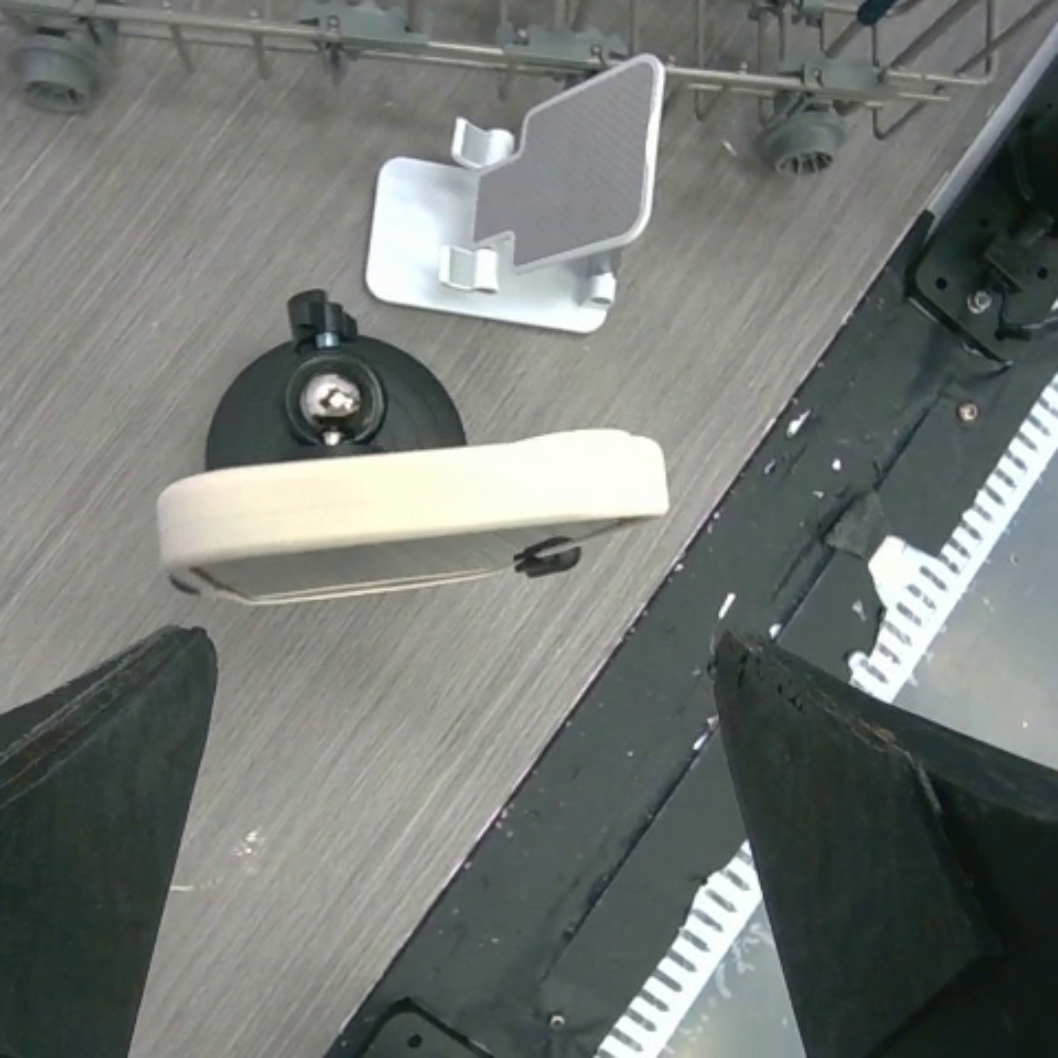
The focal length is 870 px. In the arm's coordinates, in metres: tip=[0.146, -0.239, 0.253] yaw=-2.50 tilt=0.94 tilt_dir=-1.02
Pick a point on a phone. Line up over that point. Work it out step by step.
Phone: at (415, 497)
Going straight down, the gripper lands at: (396, 603)
Error right in the image ≈ -0.010 m (as if seen from straight overhead; perspective puts the point's pixel right of the landing spot)
Error up in the image ≈ 0.021 m
Image right, in the arm's axes = (cos(yaw), sin(yaw)) = (cos(-2.50), sin(-2.50)) = (-0.801, -0.598)
Image up, in the arm's axes = (-sin(yaw), cos(yaw)) = (0.598, -0.801)
Move = error right · image right + error up · image up = -0.010 · (-0.801, -0.598) + 0.021 · (0.598, -0.801) = (0.021, -0.011) m
Target = tip + move = (0.146, -0.239) + (0.021, -0.011) = (0.167, -0.250) m
Distance to move = √(0.021² + (-0.011)²) = 0.024 m
Lined up before moving (within 0.02 m)? 0.024 ≥ 0.02, so no
